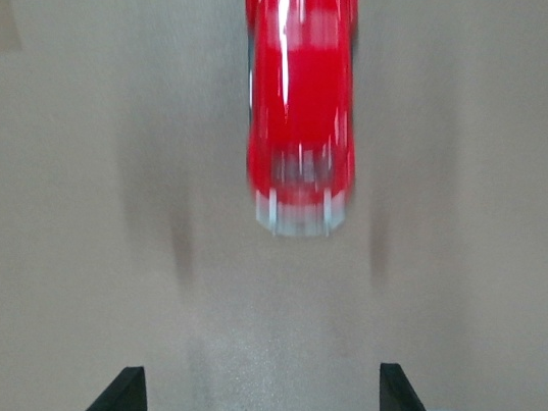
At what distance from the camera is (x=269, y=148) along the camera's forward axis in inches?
5.75

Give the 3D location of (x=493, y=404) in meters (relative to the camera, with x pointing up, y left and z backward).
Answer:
(-0.102, -0.113, -0.193)

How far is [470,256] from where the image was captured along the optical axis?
18.5 cm

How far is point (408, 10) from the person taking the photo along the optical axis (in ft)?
0.570

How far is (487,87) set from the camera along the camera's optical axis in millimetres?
177

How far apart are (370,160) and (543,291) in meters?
0.109

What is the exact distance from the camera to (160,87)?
17.9 cm

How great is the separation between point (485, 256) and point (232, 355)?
0.433ft

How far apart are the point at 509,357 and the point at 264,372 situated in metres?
0.124

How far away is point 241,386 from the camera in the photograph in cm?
19.3

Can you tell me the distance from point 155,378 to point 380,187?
0.144m

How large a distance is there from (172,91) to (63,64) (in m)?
0.048

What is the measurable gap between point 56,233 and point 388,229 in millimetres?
155

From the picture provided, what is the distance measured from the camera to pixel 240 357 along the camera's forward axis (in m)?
0.192

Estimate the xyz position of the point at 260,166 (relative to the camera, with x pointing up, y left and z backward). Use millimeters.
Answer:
(15, 5, -152)

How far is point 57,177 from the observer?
18.3 cm

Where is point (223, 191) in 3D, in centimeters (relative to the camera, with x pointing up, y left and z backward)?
(0.6, 2.3, -18.3)

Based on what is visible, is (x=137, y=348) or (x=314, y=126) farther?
(x=137, y=348)

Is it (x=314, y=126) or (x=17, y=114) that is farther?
(x=17, y=114)

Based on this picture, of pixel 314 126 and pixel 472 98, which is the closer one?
pixel 314 126

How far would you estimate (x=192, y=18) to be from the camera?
6.90 inches
